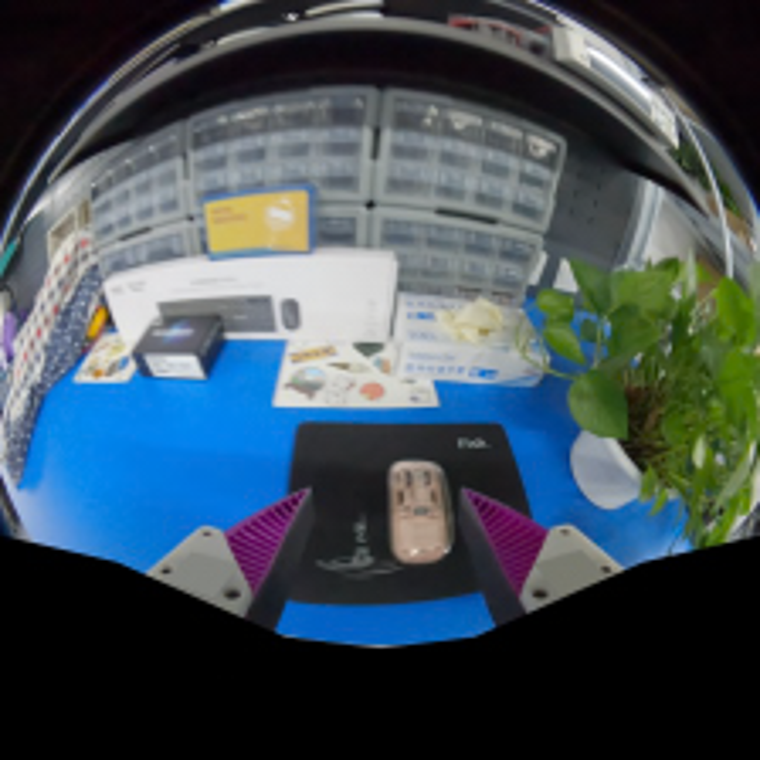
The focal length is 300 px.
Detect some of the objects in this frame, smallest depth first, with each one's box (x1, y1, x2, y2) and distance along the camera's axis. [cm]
1. black mouse pad: [288, 424, 529, 604], 23.7 cm
2. pink computer mouse: [387, 461, 455, 563], 23.9 cm
3. clear plastic drawer cabinet: [377, 88, 567, 231], 31.0 cm
4. yellow and blue box: [204, 183, 316, 258], 31.6 cm
5. small black box: [132, 316, 224, 380], 35.0 cm
6. white keyboard box: [105, 248, 397, 346], 39.7 cm
7. sticker sheet: [275, 343, 438, 407], 40.4 cm
8. clear plastic drawer cabinet: [370, 207, 543, 305], 42.8 cm

